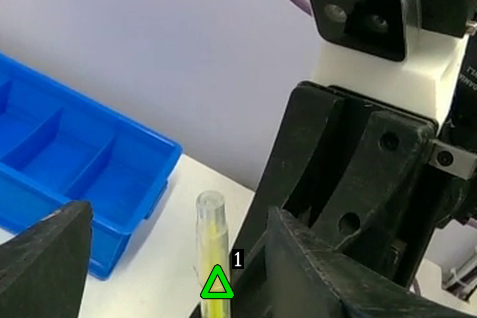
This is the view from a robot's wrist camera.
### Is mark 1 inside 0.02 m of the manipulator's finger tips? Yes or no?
No

